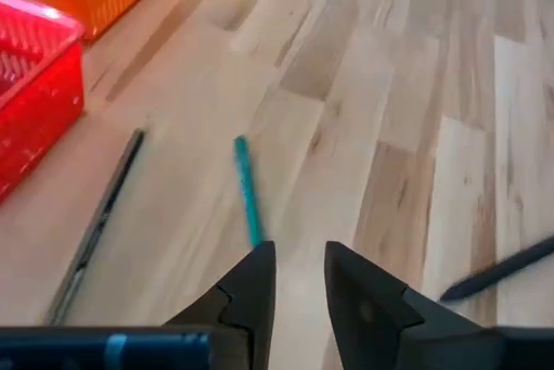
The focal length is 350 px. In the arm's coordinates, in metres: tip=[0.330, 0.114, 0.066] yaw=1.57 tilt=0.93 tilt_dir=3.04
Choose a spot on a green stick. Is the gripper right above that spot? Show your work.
Green stick: pixel (247, 201)
Spot straight below the gripper: (274, 324)
Offset right in the picture ≈ -0.016 m
Offset up in the picture ≈ 0.070 m
Picture right, in the arm's axes = (cos(yaw), sin(yaw)) = (cos(1.57), sin(1.57)) = (0.001, 1.000)
Picture up, in the arm's axes = (-sin(yaw), cos(yaw)) = (-1.000, 0.001)
Move = offset right · picture right + offset up · picture up = -0.016 · (0.001, 1.000) + 0.070 · (-1.000, 0.001) = (-0.070, -0.016) m
Goal = tip + move = (0.330, 0.114) + (-0.070, -0.016) = (0.260, 0.098) m
Length of the move = √((-0.070)² + (-0.016)²) = 0.072 m
Lined up (within 0.02 m)? 0.072 ≥ 0.02, so no
